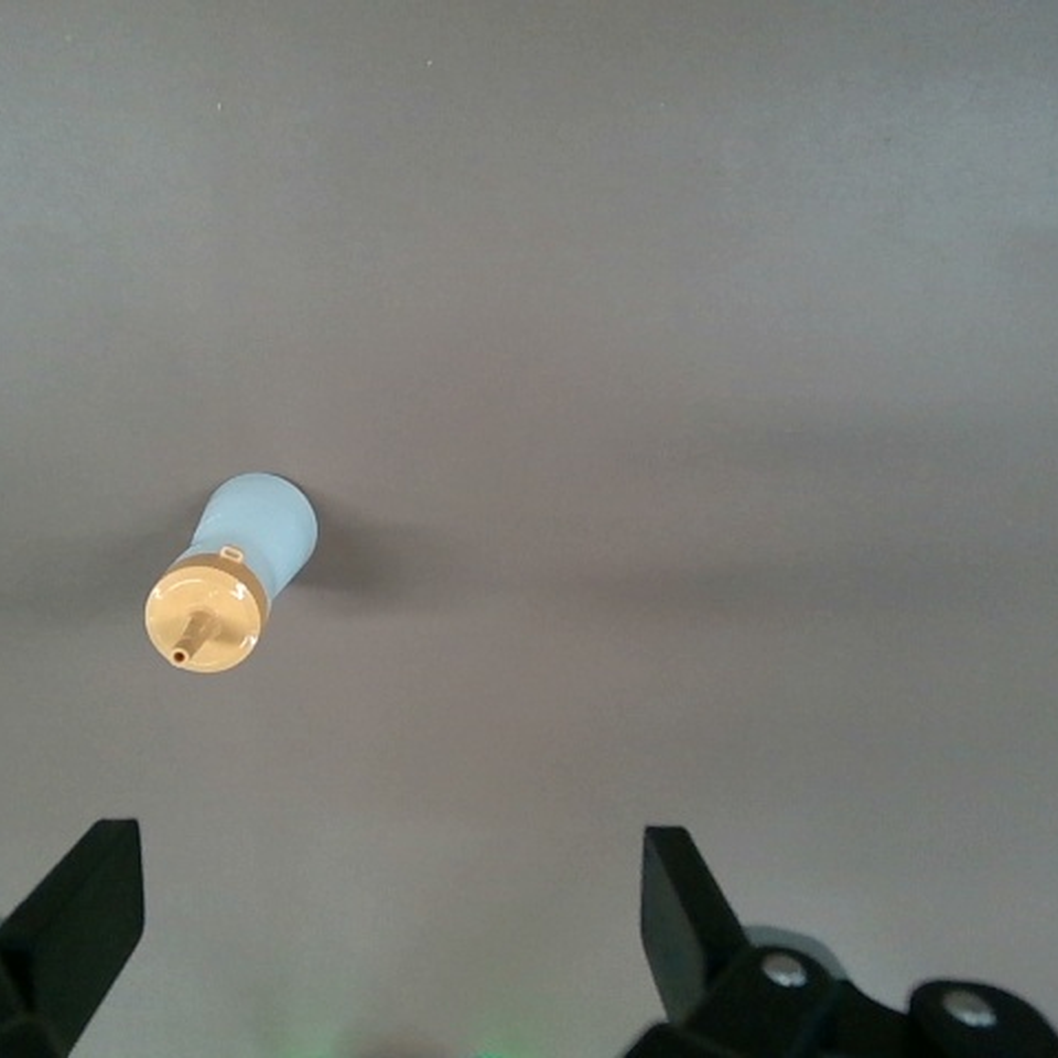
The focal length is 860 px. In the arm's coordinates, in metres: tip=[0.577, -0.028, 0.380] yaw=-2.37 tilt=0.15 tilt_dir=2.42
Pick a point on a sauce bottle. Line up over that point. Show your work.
Sauce bottle: pixel (225, 576)
Where the gripper would land: (424, 465)
Gap right in the picture ≈ -0.089 m
Gap up in the picture ≈ -0.020 m
Picture right, in the arm's axes = (cos(yaw), sin(yaw)) = (cos(-2.37), sin(-2.37)) = (-0.717, -0.697)
Picture up, in the arm's axes = (-sin(yaw), cos(yaw)) = (0.697, -0.717)
Move = gap right · picture right + gap up · picture up = -0.089 · (-0.717, -0.697) + (-0.020) · (0.697, -0.717) = (0.050, 0.076) m
New position = tip + move = (0.577, -0.028) + (0.050, 0.076) = (0.627, 0.048) m
Length of the move = √(0.050² + 0.076²) = 0.091 m
Already lined up (within 0.02 m)? 0.091 ≥ 0.02, so no
